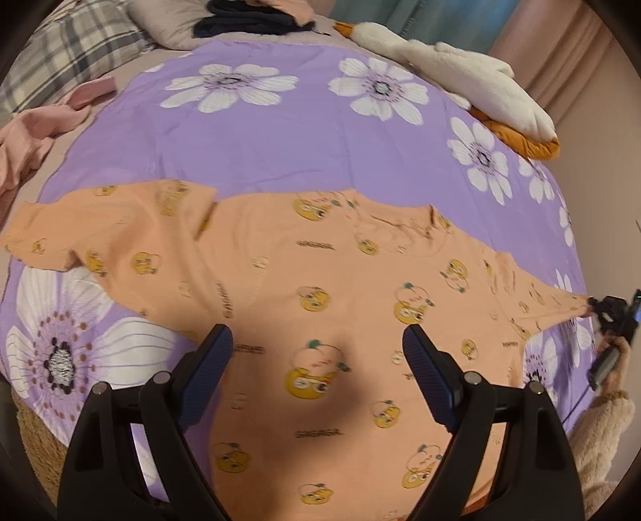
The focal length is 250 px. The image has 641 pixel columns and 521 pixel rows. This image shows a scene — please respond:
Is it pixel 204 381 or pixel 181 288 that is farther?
pixel 181 288

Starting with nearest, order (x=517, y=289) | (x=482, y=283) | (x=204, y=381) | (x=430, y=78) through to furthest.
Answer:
(x=204, y=381)
(x=482, y=283)
(x=517, y=289)
(x=430, y=78)

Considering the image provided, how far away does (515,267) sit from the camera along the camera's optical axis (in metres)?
0.33

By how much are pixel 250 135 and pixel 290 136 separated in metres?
0.06

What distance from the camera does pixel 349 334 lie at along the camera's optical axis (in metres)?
0.19

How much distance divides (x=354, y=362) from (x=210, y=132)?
12.28 inches

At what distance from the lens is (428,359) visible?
0.267ft

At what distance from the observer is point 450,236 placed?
0.28m

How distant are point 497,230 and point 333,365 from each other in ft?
1.29

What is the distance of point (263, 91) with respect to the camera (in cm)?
35.2

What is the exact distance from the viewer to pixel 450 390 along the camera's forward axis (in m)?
0.06

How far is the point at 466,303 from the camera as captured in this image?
24.6cm

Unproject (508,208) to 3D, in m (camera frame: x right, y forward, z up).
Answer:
(0.429, 0.434, 0.122)

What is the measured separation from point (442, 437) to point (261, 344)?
18.6 cm

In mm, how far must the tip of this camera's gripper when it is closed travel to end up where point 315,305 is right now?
66

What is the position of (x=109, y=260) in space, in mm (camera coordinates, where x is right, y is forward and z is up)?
(-163, 137, 1)

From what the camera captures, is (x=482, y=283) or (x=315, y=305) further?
(x=482, y=283)

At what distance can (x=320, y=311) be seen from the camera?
0.20 meters

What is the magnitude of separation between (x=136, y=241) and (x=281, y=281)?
0.13 metres

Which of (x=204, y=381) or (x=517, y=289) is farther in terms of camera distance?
(x=517, y=289)

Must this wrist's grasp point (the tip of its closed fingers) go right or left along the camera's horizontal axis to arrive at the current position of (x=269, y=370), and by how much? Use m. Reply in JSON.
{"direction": "left", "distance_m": 0.036}

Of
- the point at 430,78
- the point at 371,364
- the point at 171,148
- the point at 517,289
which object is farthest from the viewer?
the point at 430,78

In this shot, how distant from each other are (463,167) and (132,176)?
22.39 inches

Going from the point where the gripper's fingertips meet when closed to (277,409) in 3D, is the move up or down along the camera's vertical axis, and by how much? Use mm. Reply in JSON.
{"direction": "down", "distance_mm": 68}

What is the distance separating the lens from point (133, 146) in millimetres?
218

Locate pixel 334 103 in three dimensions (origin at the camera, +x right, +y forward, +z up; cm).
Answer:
(2.5, 39.6, 30.0)

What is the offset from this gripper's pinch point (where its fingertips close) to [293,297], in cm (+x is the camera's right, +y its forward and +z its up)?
(-2.2, 6.4, 0.6)
